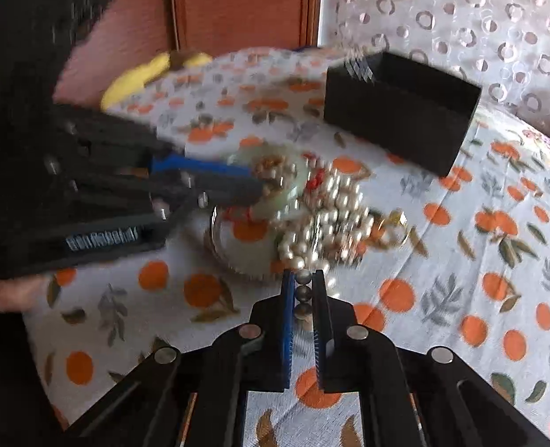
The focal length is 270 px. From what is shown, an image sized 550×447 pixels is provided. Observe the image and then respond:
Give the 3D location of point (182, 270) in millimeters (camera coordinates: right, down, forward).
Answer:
(-54, 27, 150)

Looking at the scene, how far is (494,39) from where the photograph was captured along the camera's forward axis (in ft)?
3.416

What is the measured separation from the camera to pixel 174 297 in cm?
14.0

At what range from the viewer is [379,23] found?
155.2 cm

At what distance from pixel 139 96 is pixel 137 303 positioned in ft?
1.007

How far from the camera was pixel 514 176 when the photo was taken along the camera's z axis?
19.0cm

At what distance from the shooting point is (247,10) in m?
0.835

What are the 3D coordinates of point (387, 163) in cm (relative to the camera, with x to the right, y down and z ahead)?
(9.0, -4.9, 20.3)

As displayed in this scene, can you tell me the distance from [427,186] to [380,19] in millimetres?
2129

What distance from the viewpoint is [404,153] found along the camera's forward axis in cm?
20.2

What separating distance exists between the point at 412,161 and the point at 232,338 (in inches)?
7.74

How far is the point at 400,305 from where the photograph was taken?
5.11 inches

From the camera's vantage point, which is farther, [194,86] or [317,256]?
[194,86]

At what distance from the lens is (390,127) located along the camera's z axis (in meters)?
0.195

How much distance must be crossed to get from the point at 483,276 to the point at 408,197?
7.9cm

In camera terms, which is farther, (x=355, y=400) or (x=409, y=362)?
(x=355, y=400)

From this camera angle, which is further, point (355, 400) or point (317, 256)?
point (317, 256)

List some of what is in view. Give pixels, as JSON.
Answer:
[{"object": "pearl necklace", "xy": [340, 218]}]
